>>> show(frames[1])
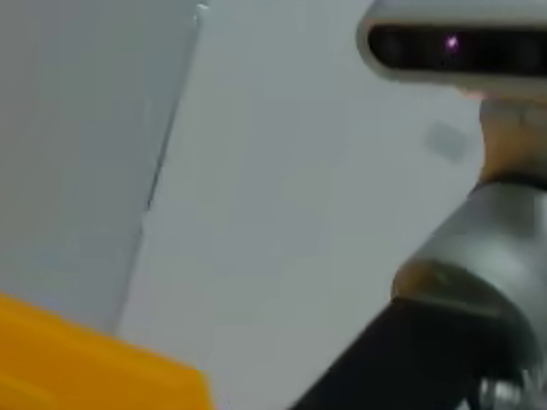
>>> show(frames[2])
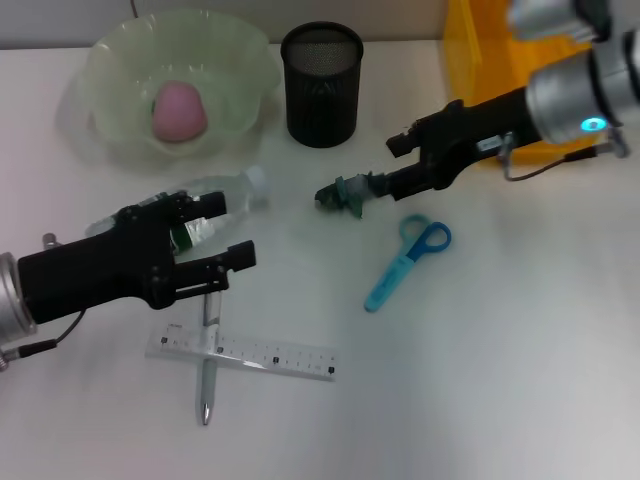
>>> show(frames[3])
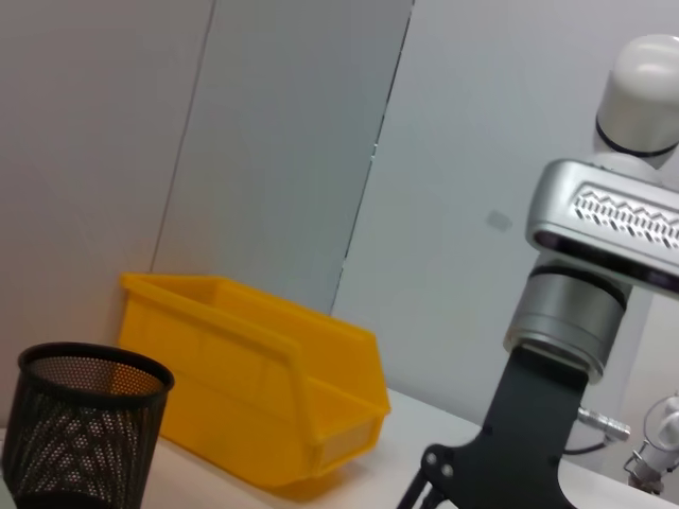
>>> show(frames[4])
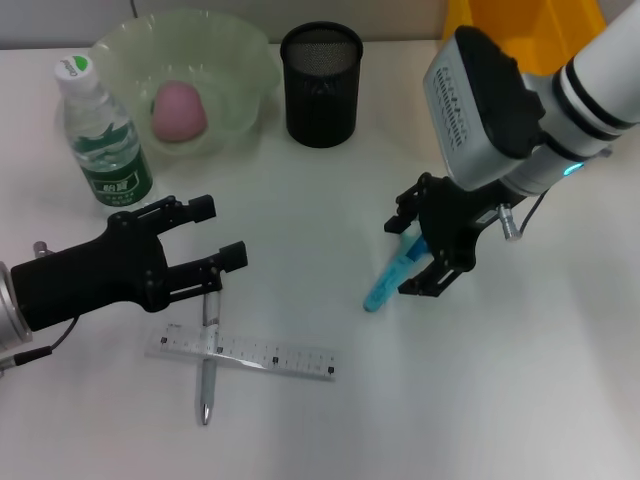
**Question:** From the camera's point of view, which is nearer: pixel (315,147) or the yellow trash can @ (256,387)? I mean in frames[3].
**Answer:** the yellow trash can @ (256,387)

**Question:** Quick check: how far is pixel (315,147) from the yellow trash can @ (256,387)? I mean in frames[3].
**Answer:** 14.7 in

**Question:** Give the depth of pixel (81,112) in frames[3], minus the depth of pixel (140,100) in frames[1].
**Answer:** -15.7 in

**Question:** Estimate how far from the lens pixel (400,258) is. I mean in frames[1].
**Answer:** 34.8 in

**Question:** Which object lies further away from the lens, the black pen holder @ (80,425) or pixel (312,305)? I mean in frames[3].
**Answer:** pixel (312,305)

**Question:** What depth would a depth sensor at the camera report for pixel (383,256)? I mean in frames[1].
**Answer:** 34.9 in

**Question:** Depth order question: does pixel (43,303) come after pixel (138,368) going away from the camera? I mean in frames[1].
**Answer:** yep

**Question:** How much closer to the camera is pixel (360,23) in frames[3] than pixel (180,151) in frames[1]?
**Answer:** 5.2 in

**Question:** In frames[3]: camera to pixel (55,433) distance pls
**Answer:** 12.8 in

